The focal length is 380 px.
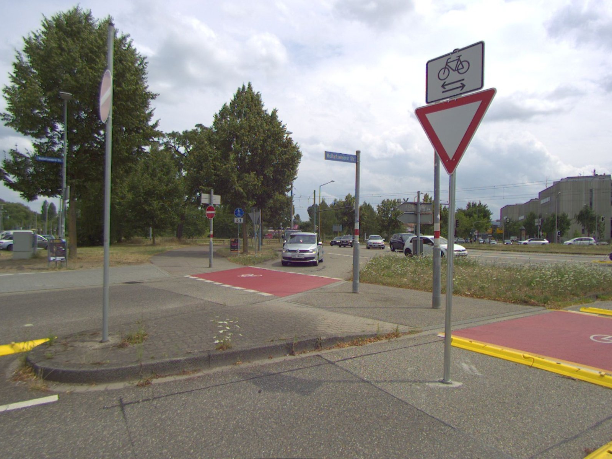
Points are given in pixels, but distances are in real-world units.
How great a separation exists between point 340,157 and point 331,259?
11.4 metres

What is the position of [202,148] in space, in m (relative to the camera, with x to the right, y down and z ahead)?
(-6.72, -5.08, 24.19)

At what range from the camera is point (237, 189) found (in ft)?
79.0

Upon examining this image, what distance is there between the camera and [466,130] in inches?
148

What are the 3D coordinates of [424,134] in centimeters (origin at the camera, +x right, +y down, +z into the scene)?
(126, -98, 413)

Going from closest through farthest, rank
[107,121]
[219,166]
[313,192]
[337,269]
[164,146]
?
[107,121], [337,269], [219,166], [164,146], [313,192]

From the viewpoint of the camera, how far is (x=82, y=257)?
18.0 m

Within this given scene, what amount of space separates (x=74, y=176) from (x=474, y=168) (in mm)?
18270

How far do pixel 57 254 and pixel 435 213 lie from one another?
75.8m

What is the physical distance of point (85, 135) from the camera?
56.1ft

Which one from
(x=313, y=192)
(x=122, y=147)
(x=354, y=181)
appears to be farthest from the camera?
(x=313, y=192)

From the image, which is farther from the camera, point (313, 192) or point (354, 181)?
point (313, 192)

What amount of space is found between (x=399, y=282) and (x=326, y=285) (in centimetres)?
219

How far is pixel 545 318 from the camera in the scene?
6831mm

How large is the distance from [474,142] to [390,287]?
22.0 feet

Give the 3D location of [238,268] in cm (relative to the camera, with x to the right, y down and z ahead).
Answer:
(-280, 155, 1548)

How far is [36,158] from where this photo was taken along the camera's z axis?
17071mm

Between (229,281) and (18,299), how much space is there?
5175mm

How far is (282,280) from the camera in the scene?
11441mm

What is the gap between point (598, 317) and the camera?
23.4 ft

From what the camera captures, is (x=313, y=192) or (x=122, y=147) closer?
(x=122, y=147)

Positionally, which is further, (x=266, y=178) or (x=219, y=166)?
(x=266, y=178)

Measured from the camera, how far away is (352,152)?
9987mm
